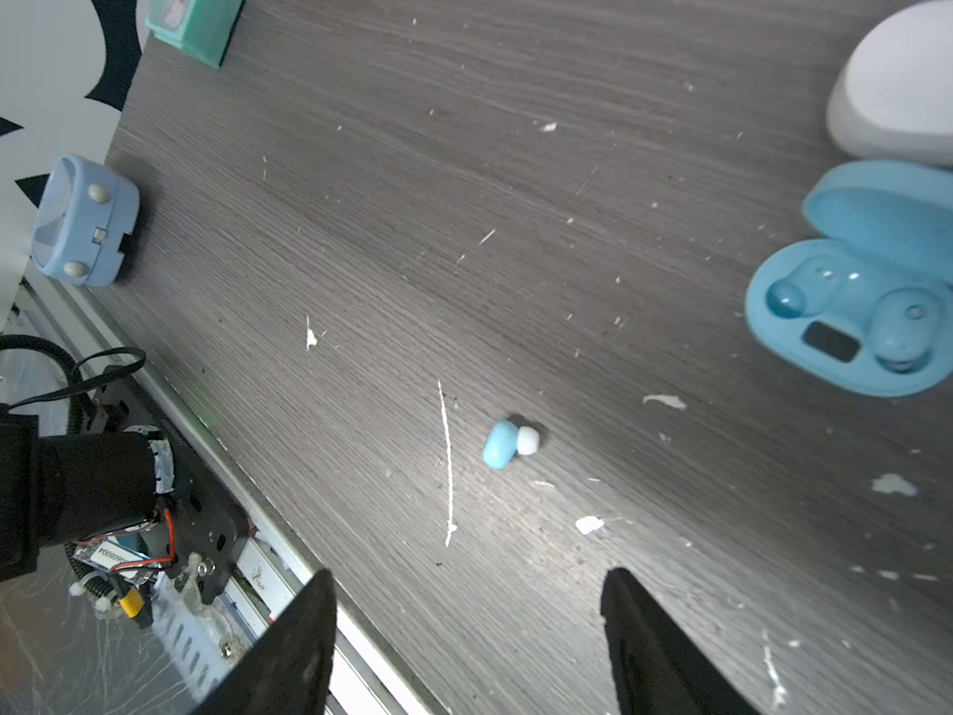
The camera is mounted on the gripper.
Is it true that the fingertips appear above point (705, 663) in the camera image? yes
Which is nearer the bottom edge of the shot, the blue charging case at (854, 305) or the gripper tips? the gripper tips
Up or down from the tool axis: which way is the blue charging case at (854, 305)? up
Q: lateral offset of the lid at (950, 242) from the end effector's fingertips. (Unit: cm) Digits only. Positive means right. 13.3
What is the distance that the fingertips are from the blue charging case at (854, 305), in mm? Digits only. 152
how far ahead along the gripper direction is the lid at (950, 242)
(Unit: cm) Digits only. 5.0
